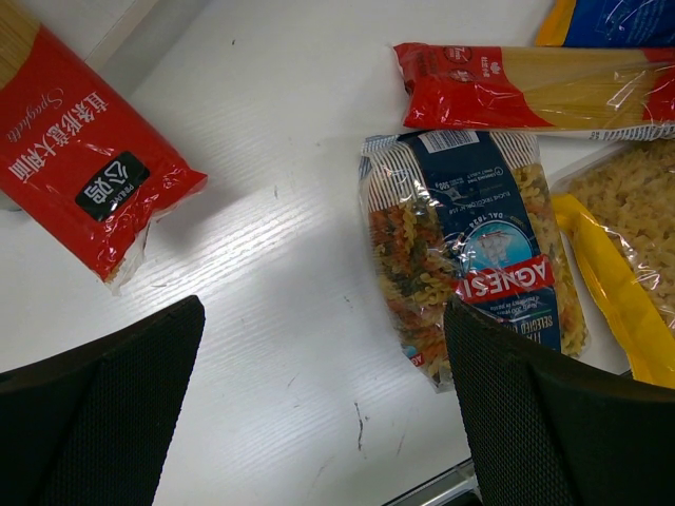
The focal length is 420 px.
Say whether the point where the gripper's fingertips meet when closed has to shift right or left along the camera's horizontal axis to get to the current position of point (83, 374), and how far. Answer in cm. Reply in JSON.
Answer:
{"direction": "left", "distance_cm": 4.4}

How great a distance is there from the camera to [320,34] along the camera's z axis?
1.064ft

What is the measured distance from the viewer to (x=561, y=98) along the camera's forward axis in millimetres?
294

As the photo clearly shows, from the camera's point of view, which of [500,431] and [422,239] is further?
[422,239]

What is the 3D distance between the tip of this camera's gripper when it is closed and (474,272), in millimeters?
160

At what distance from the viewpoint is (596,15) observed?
30.0cm

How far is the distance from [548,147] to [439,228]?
14.6 cm

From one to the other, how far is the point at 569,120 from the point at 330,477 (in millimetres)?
331

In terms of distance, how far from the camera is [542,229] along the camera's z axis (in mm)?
287

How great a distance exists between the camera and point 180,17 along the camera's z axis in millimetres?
314

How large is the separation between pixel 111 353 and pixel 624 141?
40.6cm

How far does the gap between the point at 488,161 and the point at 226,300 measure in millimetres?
219

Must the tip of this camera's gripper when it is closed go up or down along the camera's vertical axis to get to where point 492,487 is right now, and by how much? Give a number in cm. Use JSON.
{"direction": "down", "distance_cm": 4.0}

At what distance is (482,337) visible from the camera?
0.351 feet

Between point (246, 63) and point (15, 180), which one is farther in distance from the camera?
point (246, 63)

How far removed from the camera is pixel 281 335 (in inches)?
12.99

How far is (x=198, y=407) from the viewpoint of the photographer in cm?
32.6

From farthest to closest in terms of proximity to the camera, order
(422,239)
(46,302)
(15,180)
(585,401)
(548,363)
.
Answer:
(46,302)
(422,239)
(15,180)
(548,363)
(585,401)

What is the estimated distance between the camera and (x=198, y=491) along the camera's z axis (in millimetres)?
328

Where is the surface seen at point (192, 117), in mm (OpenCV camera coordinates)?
(-112, -107, 318)

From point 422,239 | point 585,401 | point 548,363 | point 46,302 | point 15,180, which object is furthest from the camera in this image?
point 46,302

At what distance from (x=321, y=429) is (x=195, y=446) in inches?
3.95

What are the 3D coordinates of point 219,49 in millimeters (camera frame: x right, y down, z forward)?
(-91, -161, 318)

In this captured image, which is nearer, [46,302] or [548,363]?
[548,363]

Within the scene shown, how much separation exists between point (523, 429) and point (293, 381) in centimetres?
26.7

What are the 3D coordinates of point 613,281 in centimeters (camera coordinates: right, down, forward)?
(20.6, 1.9, 30.7)

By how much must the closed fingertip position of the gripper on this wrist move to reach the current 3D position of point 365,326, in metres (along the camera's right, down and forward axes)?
(0.029, 0.039, 0.186)
